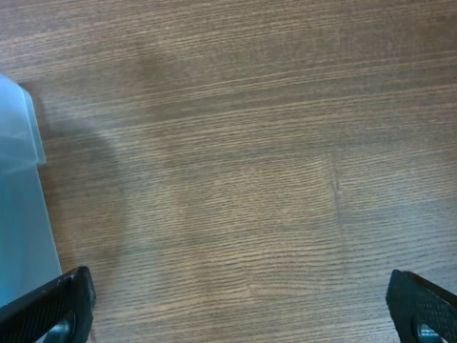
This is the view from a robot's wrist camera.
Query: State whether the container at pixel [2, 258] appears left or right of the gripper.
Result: Left
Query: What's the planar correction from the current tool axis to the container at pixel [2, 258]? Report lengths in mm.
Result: Left 142 millimetres and down 48 millimetres
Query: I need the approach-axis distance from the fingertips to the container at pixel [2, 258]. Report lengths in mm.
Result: 66 millimetres
